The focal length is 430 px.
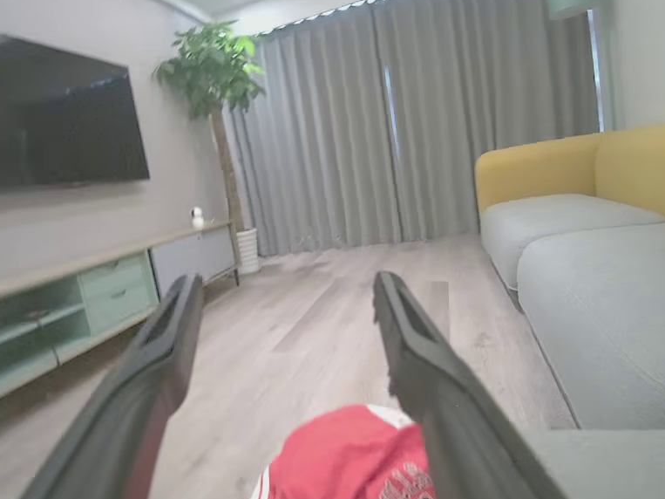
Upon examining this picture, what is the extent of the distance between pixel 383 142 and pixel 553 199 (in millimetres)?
1755

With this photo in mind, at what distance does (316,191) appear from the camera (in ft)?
13.458

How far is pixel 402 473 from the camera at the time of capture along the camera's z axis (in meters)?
0.386

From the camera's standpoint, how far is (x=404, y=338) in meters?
0.086

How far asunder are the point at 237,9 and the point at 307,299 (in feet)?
9.901

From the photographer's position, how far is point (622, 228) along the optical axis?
1529 millimetres

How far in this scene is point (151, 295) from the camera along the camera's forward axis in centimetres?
220.1

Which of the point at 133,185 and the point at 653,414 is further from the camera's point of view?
the point at 133,185

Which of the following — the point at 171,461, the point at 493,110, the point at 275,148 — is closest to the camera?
the point at 171,461

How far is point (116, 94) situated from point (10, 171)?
36.33 inches

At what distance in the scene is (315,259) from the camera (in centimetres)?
377.0

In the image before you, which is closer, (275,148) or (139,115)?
(139,115)

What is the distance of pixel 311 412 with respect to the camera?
1320 millimetres

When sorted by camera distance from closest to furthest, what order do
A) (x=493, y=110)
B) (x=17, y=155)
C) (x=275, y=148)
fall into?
(x=17, y=155), (x=493, y=110), (x=275, y=148)

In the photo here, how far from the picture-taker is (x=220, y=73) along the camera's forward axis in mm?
3167

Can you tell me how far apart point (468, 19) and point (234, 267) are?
2.722m

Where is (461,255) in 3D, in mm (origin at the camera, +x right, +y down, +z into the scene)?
(888, 39, 3067)

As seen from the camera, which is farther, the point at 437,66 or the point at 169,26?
the point at 437,66

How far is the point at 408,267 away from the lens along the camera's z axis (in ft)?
9.735

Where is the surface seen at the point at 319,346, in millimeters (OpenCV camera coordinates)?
(-58, 417, 1829)

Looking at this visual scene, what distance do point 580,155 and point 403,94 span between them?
5.199ft

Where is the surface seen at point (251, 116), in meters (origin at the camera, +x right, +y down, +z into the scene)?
(-0.799, -1.312, 4.128)

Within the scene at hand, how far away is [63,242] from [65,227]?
8.8 centimetres
